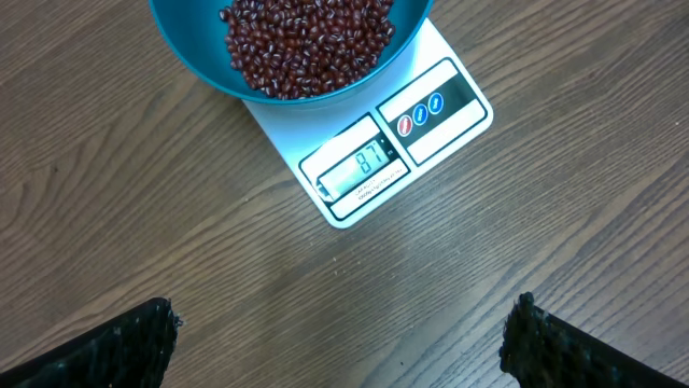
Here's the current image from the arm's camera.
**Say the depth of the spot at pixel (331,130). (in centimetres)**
About 26.6 cm

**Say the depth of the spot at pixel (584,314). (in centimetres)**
About 26.7 cm

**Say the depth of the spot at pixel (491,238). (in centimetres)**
About 27.5 cm

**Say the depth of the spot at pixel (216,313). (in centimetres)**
About 28.6 cm

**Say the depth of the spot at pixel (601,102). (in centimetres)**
About 27.5 cm

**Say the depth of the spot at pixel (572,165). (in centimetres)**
About 27.4 cm

